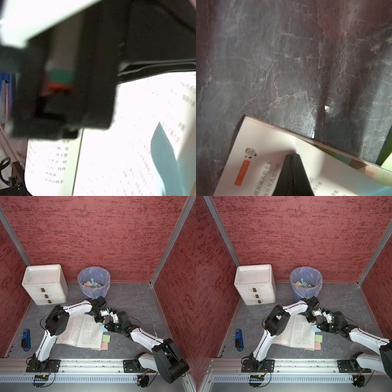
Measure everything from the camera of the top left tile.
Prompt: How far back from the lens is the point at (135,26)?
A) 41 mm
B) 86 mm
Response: B

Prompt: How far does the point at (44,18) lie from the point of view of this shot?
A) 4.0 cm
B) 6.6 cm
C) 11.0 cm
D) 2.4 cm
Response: B

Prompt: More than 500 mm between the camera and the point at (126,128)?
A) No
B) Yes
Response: A

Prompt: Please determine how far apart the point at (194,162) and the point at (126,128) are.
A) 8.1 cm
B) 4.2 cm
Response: A

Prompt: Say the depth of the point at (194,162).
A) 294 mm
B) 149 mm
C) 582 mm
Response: B

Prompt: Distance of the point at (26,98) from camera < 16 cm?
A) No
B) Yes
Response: B

